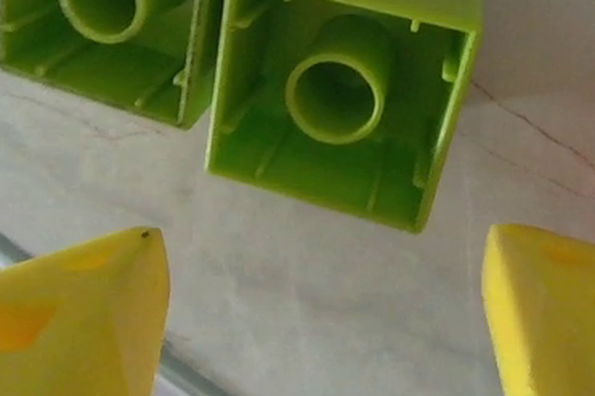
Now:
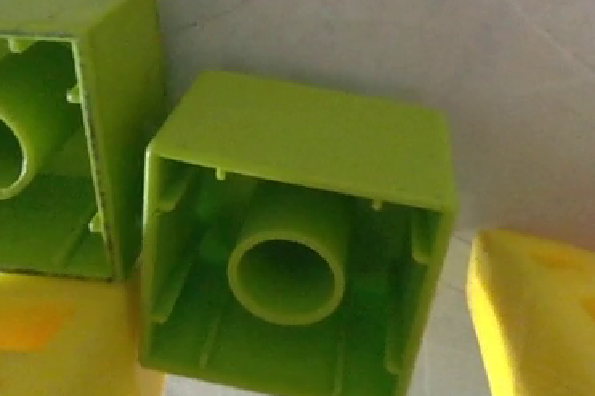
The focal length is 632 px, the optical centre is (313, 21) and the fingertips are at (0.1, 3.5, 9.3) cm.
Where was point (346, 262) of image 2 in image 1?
[385, 91]
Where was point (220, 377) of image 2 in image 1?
[272, 185]
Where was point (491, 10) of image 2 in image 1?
out of view
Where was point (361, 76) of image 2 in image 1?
out of view
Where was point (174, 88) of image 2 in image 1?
out of view
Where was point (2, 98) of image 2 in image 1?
out of view
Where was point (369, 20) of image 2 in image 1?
out of view
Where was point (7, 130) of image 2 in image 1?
out of view
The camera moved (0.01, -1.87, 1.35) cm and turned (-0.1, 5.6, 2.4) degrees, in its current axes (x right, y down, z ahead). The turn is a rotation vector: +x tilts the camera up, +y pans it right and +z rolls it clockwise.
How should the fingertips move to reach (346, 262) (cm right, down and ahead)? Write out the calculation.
Match in image 1: (385, 91)
Lens distortion: small
Corrected for the turn = (385, 91) rotated by (0.1, -5.6, -2.4) degrees = (326, 88)
Parallax in y = 88 - 262 = -174 px
Pixels from centre = 88 - 21 = 67 px
Depth = (focal length · move down - pixels from centre · move ahead) / parallax = (632 · (-1.87) - 67 · 1.35) / (-174) = (-1181.84 - 90.45) / (-174) = -1272.29 / (-174) = 7.3 cm
Right of the camera = (x - centre x) · depth / focal length = (346 - 313) · 7.3 / 632 = 0.4 cm
Down from the camera = (y - centre y) · depth / focal length = (262 - 21) · 7.3 / 632 = 2.8 cm
From the fingertips = (right, down, depth) - fingertips = (0.4, 2.8, 7.3) - (0.1, 3.5, 9.3) = (0.3, -0.7, -2.0) cm
Between the fingers? maybe
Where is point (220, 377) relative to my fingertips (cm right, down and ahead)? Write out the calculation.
Match in image 1: (272, 185)
Lens distortion: small
Corrected for the turn = (272, 185) rotated by (0.1, -5.6, -2.4) degrees = (216, 188)
Parallax in y = 188 - 377 = -189 px
Pixels from centre = 188 - 21 = 167 px
Depth = (focal length · move down - pixels from centre · move ahead) / parallax = (632 · (-1.87) - 167 · 1.35) / (-189) = (-1181.84 - 225.45) / (-189) = -1407.29 / (-189) = 7.4 cm
Right of the camera = (x - centre x) · depth / focal length = (220 - 313) · 7.4 / 632 = -1.1 cm
Down from the camera = (y - centre y) · depth / focal length = (377 - 21) · 7.4 / 632 = 4.2 cm
From the fingertips = (right, down, depth) - fingertips = (-1.1, 4.2, 7.4) - (0.1, 3.5, 9.3) = (-1.2, 0.7, -1.9) cm
Between the fingers? yes
